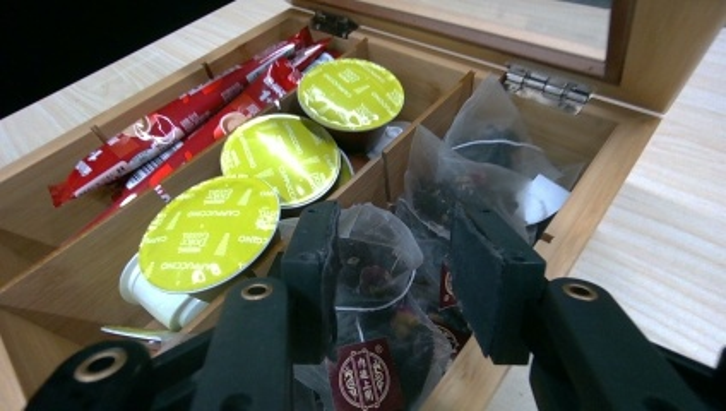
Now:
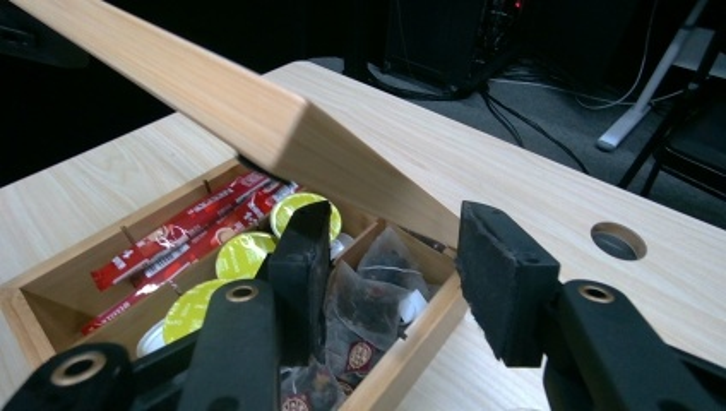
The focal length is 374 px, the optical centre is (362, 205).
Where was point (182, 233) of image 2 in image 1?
[172, 126]
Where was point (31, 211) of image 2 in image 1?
[18, 146]
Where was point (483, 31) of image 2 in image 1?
out of view
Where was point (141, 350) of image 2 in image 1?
[124, 288]
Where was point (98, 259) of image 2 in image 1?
[63, 172]
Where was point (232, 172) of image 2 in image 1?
[240, 51]
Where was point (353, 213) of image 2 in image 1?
[418, 86]
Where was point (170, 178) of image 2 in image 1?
hidden
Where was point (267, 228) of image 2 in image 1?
[295, 109]
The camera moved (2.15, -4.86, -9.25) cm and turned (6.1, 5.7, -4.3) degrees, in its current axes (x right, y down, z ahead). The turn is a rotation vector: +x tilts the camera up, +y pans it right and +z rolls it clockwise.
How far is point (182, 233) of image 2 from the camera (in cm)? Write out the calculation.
Match in image 1: (172, 126)
Lens distortion: small
Corrected for the turn = (172, 126) rotated by (-6.1, -5.7, 4.3) degrees = (132, 148)
Parallax in y = 148 - 233 = -85 px
Pixels from centre = 148 - 205 = -57 px
Depth = (focal length * move down - pixels from centre * move ahead) / parallax = (374 * (-4.86) - (-57) * (-9.25)) / (-85) = (-1817.64 - 527.25) / (-85) = -2344.89 / (-85) = 27.6 cm
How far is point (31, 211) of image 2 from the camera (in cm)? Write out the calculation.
Match in image 1: (18, 146)
Lens distortion: small
Corrected for the turn = (18, 146) rotated by (-6.1, -5.7, 4.3) degrees = (-47, 153)
Parallax in x = -47 - 31 = -78 px
Pixels from centre = -47 - 362 = -409 px
Depth = (focal length * move right - pixels from centre * move ahead) / parallax = (374 * 2.15 - (-409) * (-9.25)) / (-78) = (804.1 - 3783.25) / (-78) = -2979.15 / (-78) = 38.2 cm
